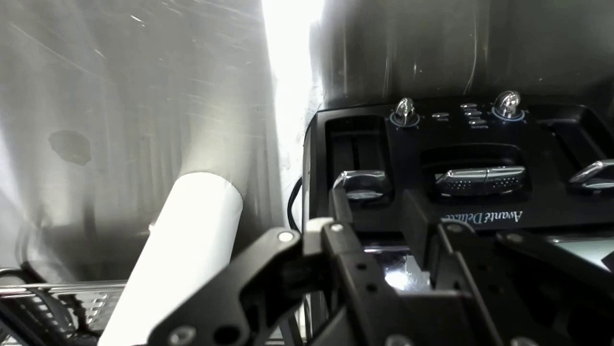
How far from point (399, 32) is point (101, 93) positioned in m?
0.303

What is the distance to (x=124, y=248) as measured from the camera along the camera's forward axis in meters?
0.529

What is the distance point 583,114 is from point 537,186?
106mm

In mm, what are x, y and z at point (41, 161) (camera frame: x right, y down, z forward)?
(-324, -16, 426)

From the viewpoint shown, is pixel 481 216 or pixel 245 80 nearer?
pixel 481 216

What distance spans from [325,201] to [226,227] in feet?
0.534

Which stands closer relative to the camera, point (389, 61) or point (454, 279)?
point (454, 279)

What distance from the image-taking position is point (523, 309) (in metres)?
0.079

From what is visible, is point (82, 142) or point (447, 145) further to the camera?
point (82, 142)

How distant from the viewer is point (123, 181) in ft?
1.449

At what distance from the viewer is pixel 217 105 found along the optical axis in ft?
1.211

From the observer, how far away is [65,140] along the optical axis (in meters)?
0.404

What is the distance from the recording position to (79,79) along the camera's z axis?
0.355m

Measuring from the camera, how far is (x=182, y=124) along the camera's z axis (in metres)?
0.385

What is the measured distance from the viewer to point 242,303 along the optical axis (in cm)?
9.1

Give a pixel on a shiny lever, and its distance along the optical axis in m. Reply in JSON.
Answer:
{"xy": [362, 183], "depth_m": 0.278}

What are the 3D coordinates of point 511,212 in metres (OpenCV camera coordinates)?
(0.153, 0.029, 0.266)

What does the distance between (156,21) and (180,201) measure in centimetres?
18.4
